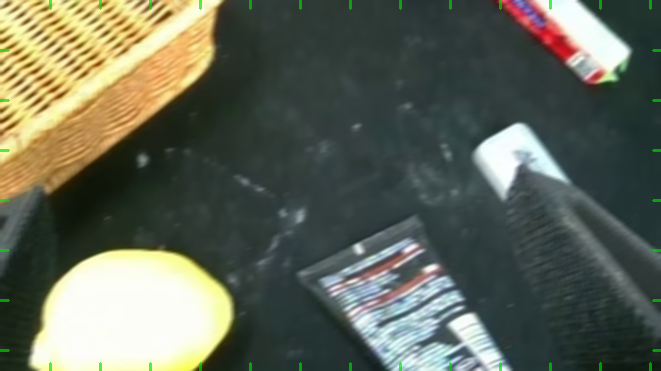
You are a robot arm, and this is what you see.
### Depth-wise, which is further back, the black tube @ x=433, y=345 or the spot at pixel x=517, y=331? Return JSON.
{"estimate": "spot at pixel x=517, y=331"}

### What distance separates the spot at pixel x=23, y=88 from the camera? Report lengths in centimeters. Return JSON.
{"estimate_cm": 31.3}

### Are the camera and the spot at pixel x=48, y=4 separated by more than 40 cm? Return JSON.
{"estimate": false}

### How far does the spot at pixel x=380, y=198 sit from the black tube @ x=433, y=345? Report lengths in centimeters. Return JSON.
{"estimate_cm": 9.2}

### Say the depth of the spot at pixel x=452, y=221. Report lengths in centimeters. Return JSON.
{"estimate_cm": 36.4}

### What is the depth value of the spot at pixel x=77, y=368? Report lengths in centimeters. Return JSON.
{"estimate_cm": 23.2}

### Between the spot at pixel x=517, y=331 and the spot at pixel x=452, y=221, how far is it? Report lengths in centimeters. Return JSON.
{"estimate_cm": 6.9}

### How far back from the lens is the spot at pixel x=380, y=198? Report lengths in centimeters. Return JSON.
{"estimate_cm": 35.7}

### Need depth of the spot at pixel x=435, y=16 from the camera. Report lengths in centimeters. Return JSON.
{"estimate_cm": 42.0}

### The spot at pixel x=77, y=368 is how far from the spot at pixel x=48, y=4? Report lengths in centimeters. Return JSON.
{"estimate_cm": 21.6}

